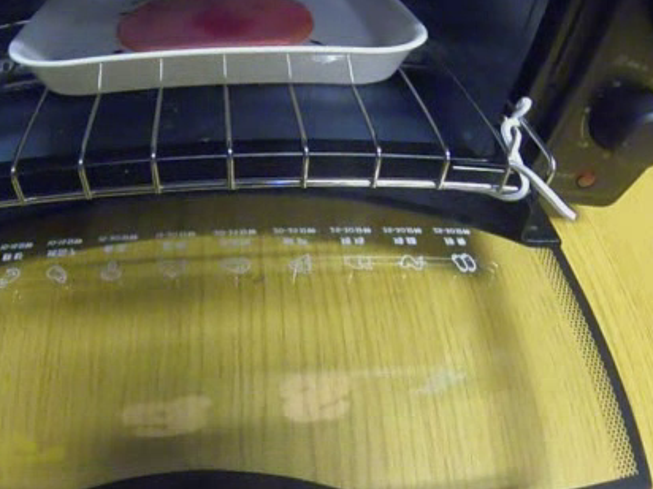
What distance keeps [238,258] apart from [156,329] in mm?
43

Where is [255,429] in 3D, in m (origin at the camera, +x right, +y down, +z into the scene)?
(-0.021, 0.065, 0.147)

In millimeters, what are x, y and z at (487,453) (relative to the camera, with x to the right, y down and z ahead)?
(58, 77, 154)

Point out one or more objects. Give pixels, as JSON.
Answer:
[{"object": "toaster oven", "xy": [634, 43]}, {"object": "tray", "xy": [65, 59]}]

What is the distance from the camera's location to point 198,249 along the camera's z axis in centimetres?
18.3

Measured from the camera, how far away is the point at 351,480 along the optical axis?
0.143m

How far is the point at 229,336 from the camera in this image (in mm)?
163

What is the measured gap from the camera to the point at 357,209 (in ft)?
0.690

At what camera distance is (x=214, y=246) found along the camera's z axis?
0.186 metres

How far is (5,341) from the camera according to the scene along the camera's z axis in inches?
5.73

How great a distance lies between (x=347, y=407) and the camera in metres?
0.157

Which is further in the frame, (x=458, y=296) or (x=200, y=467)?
(x=458, y=296)

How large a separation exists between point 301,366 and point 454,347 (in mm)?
56

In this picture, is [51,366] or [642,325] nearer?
[51,366]

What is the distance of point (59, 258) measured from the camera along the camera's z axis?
0.559ft

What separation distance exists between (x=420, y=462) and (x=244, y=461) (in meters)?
0.057

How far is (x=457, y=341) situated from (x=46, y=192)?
15.8cm
